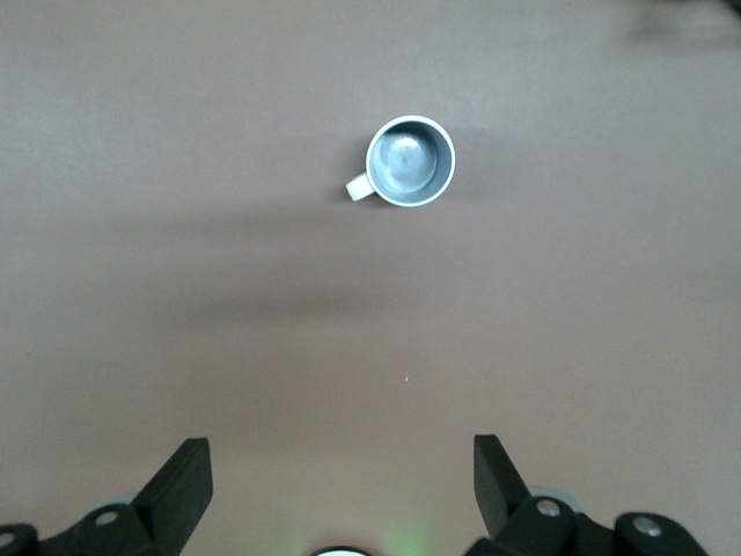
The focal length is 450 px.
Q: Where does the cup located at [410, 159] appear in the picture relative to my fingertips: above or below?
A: The cup located at [410, 159] appears above the fingertips in the picture.
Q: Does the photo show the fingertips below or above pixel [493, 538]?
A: In the photo, the fingertips are above pixel [493, 538].
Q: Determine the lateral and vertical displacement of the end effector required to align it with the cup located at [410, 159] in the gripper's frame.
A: It's 5.6cm right and 15.5cm up.
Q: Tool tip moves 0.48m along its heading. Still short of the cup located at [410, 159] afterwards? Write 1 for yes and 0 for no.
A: 0
